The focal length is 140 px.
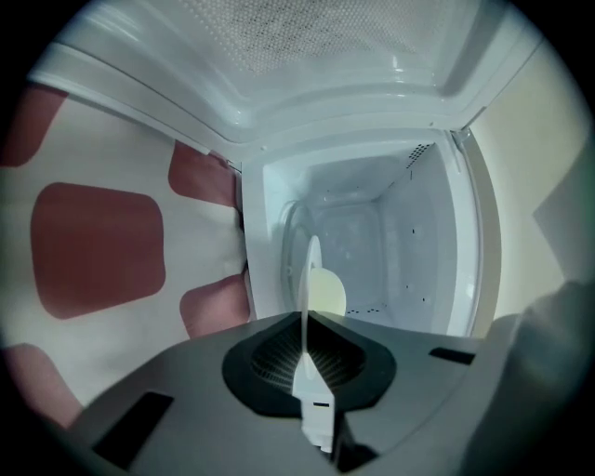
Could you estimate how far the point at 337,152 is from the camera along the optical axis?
12.0 cm

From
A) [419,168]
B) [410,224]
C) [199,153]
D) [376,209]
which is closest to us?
[199,153]

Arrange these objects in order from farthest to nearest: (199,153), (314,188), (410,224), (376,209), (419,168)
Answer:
(376,209) → (314,188) → (410,224) → (419,168) → (199,153)

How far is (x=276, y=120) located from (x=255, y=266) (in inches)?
5.17

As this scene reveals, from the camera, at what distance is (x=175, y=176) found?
0.083 m

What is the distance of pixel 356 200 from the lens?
12.85 inches

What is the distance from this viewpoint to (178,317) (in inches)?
3.11

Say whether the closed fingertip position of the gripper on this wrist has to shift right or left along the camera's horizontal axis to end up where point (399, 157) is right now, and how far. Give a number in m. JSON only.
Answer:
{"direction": "right", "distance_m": 0.106}

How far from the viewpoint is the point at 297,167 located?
15.1cm

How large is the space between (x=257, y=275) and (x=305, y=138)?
0.448 feet

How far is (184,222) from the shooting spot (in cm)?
9.4

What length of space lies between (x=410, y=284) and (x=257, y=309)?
0.876ft

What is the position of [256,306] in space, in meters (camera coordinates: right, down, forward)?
(-0.047, 0.069, 0.140)

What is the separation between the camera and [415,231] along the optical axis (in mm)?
192

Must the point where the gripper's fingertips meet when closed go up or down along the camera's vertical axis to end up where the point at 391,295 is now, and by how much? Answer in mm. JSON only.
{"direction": "down", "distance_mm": 73}

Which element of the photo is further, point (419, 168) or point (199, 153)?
point (419, 168)

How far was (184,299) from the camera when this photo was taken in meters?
0.087

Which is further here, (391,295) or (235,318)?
(391,295)

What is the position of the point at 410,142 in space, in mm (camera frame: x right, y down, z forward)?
(105, -95, 95)

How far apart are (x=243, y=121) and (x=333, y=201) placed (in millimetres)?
280

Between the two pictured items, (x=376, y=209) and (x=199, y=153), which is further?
(x=376, y=209)

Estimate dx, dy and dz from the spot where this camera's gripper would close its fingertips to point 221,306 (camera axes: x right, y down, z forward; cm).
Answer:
(-8.4, 0.9, 1.1)

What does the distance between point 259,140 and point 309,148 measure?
0.146 ft

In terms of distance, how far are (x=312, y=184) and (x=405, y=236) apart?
0.200 m

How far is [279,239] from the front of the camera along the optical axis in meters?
0.150

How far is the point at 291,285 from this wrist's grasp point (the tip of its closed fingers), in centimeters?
5.6

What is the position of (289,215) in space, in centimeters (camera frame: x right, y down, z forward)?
(-1.3, -3.6, 17.9)
